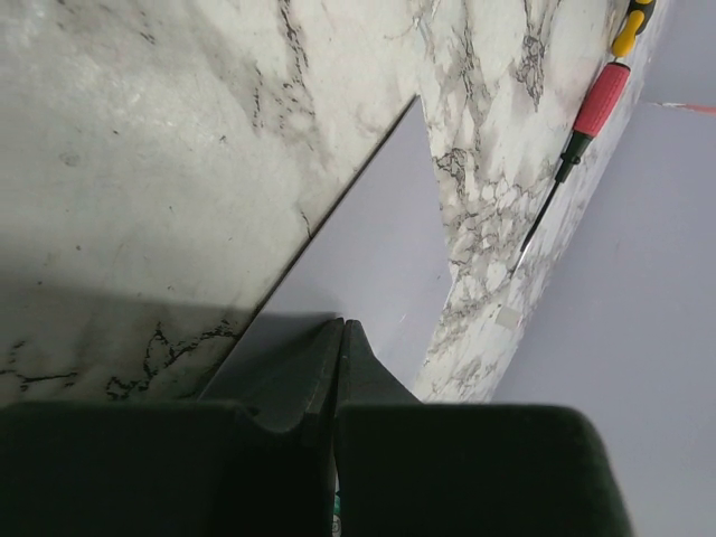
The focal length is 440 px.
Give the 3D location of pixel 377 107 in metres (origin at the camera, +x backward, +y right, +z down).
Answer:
(-0.121, 0.004, -0.046)

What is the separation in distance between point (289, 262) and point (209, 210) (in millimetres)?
32

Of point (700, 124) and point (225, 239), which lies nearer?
point (225, 239)

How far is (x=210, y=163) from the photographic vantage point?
8.3 centimetres

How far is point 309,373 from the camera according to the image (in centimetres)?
9.6

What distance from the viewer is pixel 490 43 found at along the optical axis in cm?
16.3

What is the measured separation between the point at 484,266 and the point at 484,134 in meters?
0.12

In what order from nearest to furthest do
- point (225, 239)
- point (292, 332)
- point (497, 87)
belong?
1. point (225, 239)
2. point (292, 332)
3. point (497, 87)

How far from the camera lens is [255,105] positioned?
8.6cm

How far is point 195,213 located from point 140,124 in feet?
0.07

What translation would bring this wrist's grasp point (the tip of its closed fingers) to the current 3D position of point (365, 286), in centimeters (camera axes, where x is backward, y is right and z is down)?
(-1.0, 0.8, -1.4)

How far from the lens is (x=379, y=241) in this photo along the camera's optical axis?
0.505 ft

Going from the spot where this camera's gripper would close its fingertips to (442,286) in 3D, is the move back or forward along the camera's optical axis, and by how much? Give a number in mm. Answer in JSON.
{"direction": "forward", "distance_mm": 88}

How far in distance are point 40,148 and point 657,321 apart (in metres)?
0.84

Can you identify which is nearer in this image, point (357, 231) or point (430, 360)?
point (357, 231)

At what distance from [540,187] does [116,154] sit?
1.118 ft

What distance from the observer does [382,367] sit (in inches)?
3.93

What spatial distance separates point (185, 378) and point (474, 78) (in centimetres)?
14.4

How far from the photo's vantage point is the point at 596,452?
0.03m

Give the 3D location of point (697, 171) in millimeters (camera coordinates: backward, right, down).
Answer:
(-724, 561, -171)

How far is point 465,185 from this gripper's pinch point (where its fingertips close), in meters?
0.10

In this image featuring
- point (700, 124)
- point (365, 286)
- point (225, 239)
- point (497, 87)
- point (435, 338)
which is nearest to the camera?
point (225, 239)

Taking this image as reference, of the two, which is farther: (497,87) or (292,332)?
(497,87)

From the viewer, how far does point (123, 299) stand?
80mm

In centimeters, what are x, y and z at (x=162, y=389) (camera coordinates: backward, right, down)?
(-9.7, -4.4, 2.6)

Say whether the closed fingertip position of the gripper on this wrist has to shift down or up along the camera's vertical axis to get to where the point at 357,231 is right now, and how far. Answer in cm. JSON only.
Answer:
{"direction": "up", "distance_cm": 3.2}

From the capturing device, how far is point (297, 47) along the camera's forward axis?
89mm
